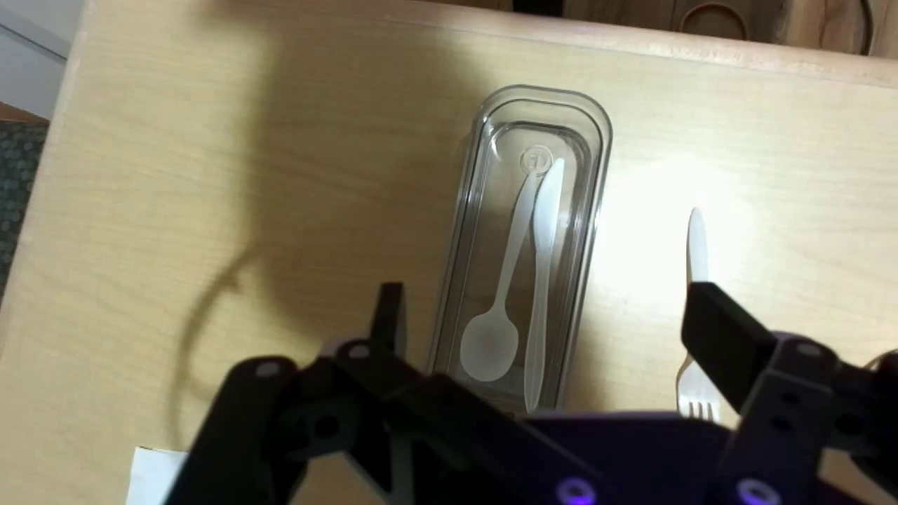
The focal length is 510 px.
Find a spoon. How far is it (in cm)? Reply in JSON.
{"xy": [488, 345], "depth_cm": 33.7}
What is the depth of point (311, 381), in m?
0.112
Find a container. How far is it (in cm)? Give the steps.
Position in the image: (485, 266)
Edge pixels: (452, 236), (591, 260)
Apparent size = √((591 − 452)² + (260 − 236)²) = 141 px
True size ≈ 9.4 cm
Depth = focal length × true size / apparent size = 510 × 9.4 / 141 = 34.0 cm
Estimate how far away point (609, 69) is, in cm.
35.4
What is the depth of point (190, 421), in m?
0.373
